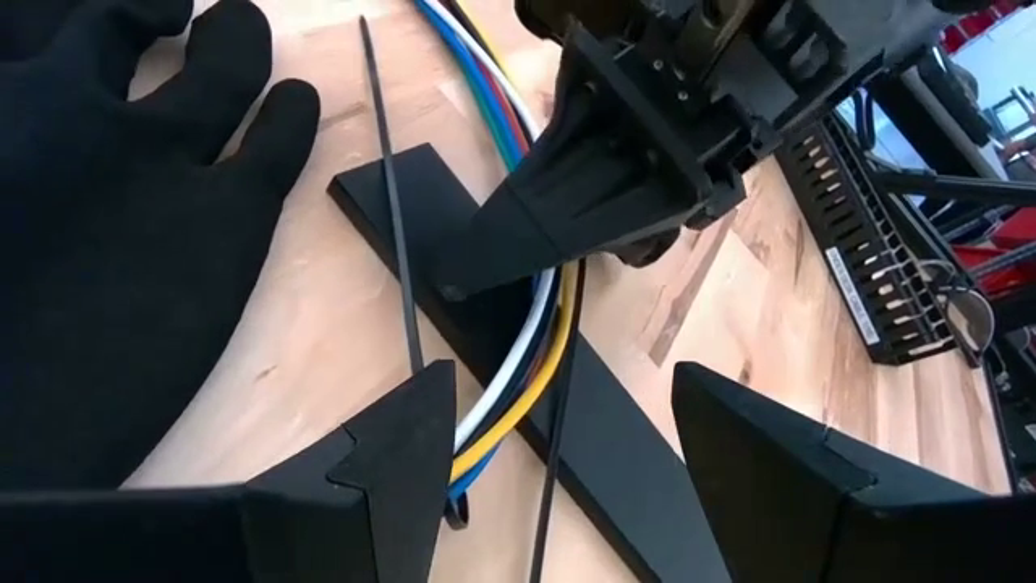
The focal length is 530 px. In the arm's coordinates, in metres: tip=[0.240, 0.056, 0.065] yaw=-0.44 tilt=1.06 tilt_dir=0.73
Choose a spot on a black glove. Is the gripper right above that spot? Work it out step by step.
Black glove: pixel (138, 224)
Where the gripper would land: (414, 470)
Error right in the picture ≈ -0.089 m
Error up in the picture ≈ 0.042 m
Picture right, in the arm's axes = (cos(yaw), sin(yaw)) = (cos(-0.44), sin(-0.44)) = (0.905, -0.426)
Picture up, in the arm's axes = (-sin(yaw), cos(yaw)) = (0.426, 0.905)
Move = error right * picture right + error up * picture up = -0.089 * (0.905, -0.426) + 0.042 * (0.426, 0.905) = (-0.063, 0.076) m
New position = tip + move = (0.240, 0.056) + (-0.063, 0.076) = (0.177, 0.132) m
Distance to move = sqrt((-0.063)^2 + 0.076^2) = 0.099 m
Lined up (within 0.02 m)? 0.099 >= 0.02, so no
